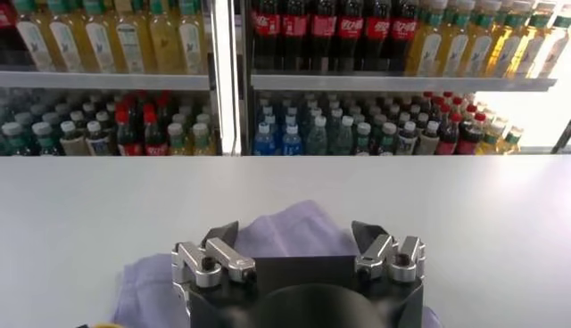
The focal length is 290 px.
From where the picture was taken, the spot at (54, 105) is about 30.7 in away.
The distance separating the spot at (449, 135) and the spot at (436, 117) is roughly 3.1 in.
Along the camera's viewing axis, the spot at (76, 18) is 26.1 in out.
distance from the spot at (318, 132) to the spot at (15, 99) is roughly 31.6 in
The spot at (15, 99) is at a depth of 30.3 in.
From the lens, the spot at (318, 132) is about 28.2 in away.
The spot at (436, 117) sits 31.1 in from the camera.
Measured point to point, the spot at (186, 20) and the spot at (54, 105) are 18.0 in apart.
